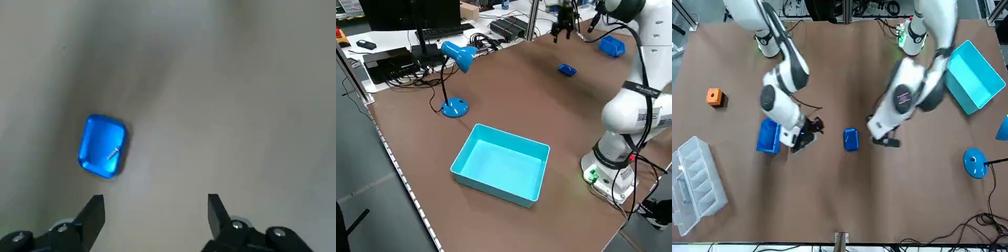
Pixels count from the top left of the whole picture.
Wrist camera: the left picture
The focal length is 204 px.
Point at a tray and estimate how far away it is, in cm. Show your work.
Location: (103, 146)
Edges: (95, 174), (110, 117)
Apparent size = √((110 − 95)² + (174 − 117)²) = 59 px
Real size ≈ 11.1 cm
Distance = focal length × real size / apparent size = 204 × 11.1 / 59 = 38.4 cm
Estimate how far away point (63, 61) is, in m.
0.426
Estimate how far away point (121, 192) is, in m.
0.374
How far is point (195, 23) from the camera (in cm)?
33.3
